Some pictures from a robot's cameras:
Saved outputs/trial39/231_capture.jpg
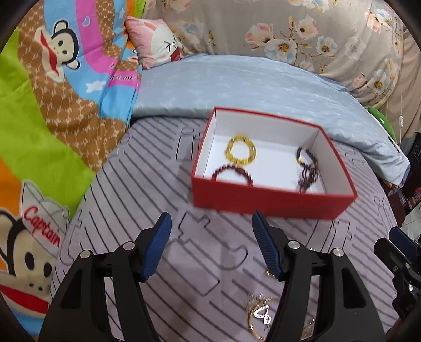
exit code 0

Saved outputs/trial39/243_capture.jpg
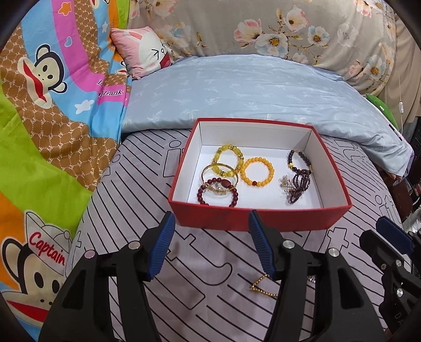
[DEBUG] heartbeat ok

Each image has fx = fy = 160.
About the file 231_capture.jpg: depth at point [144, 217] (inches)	8
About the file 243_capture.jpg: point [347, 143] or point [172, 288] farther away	point [347, 143]
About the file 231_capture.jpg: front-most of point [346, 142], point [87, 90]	point [87, 90]
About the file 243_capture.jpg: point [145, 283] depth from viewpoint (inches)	6
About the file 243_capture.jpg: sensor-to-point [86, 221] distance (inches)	8
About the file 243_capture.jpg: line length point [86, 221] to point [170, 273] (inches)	7
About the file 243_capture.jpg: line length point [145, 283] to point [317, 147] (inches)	14
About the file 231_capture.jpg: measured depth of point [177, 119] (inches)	15
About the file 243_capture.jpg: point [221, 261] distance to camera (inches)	7
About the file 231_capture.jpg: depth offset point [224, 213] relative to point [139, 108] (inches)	-6
